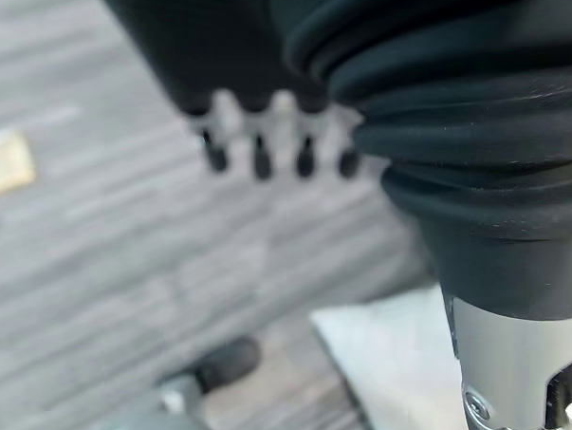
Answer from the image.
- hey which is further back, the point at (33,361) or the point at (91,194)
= point at (91,194)
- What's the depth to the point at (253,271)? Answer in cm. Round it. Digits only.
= 61
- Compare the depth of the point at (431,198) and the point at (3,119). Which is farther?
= point at (3,119)
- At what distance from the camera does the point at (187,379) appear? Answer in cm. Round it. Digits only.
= 52
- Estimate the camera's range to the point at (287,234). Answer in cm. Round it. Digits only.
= 65
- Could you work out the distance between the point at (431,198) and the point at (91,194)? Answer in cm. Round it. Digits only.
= 74
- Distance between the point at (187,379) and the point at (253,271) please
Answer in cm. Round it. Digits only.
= 23
